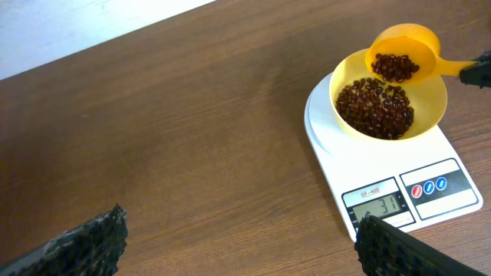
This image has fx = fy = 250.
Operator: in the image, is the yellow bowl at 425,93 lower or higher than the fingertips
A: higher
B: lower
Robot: A
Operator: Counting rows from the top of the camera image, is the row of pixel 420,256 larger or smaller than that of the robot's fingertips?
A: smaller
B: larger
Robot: B
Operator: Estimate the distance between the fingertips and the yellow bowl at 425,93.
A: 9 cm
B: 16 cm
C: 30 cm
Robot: C
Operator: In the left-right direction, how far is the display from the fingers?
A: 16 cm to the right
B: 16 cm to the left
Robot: A
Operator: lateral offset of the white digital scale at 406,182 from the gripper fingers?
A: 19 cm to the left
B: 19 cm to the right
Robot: B
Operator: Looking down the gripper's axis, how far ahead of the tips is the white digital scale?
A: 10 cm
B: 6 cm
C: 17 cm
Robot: C
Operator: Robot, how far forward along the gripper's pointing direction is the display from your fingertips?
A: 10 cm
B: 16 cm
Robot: B
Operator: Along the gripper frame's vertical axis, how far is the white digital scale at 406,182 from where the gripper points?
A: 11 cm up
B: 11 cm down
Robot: B
